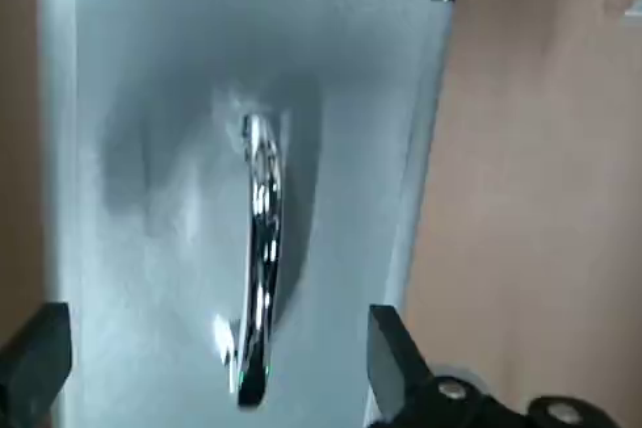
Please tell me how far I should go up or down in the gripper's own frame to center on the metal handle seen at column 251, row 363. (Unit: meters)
0.036m down
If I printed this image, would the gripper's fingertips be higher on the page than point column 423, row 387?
yes
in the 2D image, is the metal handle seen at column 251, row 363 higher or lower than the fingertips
lower
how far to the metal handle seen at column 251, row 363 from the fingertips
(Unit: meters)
approx 0.049m
